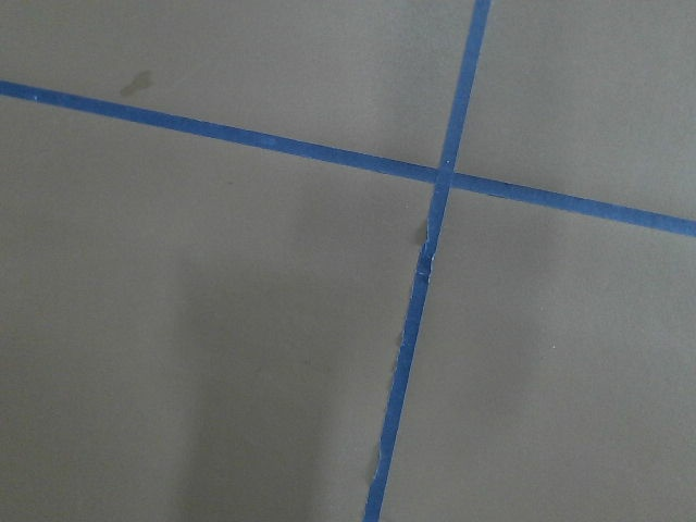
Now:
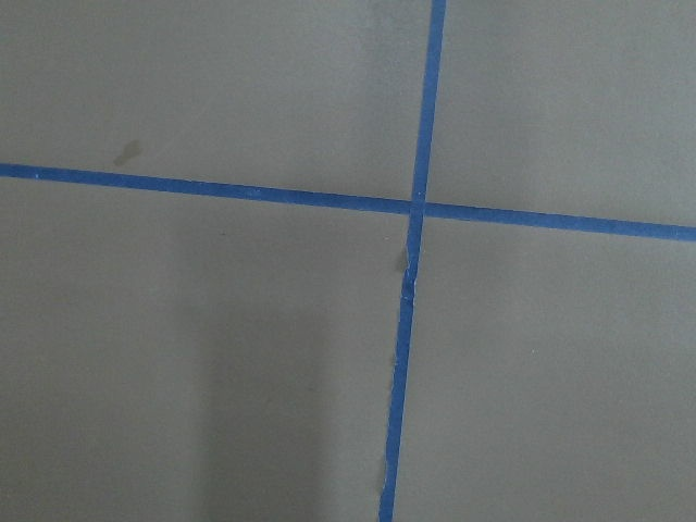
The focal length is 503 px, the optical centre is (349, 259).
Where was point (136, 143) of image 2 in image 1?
[147, 74]
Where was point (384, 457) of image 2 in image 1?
[378, 444]
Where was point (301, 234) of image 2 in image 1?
[315, 192]
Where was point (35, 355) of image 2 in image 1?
[9, 291]
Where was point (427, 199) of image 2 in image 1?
[456, 169]
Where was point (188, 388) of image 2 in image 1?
[172, 346]
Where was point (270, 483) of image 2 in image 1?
[249, 459]
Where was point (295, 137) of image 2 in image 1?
[320, 86]
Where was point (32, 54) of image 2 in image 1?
out of view
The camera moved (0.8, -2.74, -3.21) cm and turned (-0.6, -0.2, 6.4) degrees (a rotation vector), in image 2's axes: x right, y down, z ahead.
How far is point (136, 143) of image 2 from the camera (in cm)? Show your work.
In image 1: (147, 74)
Lens distortion: small
Without the rotation = (147, 74) rotated by (0.6, 0.2, -6.4) degrees = (129, 92)
Disparity in y = 92 - 143 = -51 px
Pixels from centre = 92 - 259 = -167 px
Depth = (focal length × move down - pixels from centre × move ahead) / disparity = (503 × (-2.74) - (-167) × (-3.21)) / (-51) = (-1378.22 - 536.07) / (-51) = -1914.29 / (-51) = 37.5 cm
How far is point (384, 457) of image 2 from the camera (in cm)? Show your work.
In image 1: (378, 444)
Lens distortion: small
Without the rotation = (378, 444) rotated by (0.6, 0.2, -6.4) degrees = (400, 434)
Disparity in y = 434 - 457 = -23 px
Pixels from centre = 434 - 259 = 175 px
Depth = (focal length × move down - pixels from centre × move ahead) / disparity = (503 × (-2.74) - 175 × (-3.21)) / (-23) = (-1378.22 - (-561.75)) / (-23) = -816.47 / (-23) = 35.5 cm
